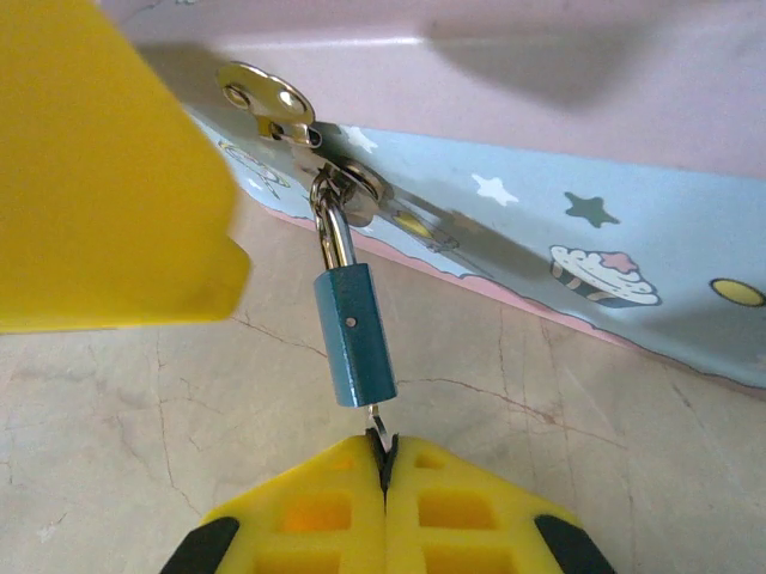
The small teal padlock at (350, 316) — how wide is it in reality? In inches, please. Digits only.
0.4
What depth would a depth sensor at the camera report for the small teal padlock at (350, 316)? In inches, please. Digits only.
3.2
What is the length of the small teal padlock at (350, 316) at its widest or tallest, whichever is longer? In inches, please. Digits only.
1.6
